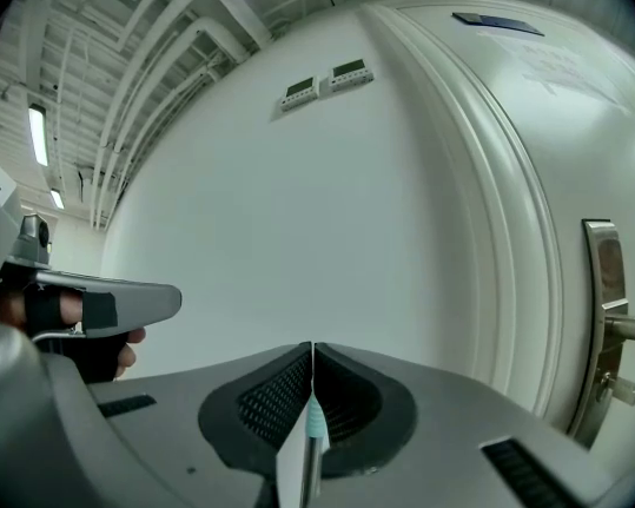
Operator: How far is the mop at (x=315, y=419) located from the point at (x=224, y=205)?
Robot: It comes to 39.5 cm.
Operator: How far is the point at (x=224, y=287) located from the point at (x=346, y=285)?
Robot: It comes to 21.9 cm.
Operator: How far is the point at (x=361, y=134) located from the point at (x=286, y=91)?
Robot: It comes to 26.4 cm.
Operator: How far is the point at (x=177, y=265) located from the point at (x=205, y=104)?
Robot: It comes to 88.8 cm.
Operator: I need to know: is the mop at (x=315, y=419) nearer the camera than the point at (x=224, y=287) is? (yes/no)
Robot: Yes.
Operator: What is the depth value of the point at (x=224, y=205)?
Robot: Close to 33.8 cm.
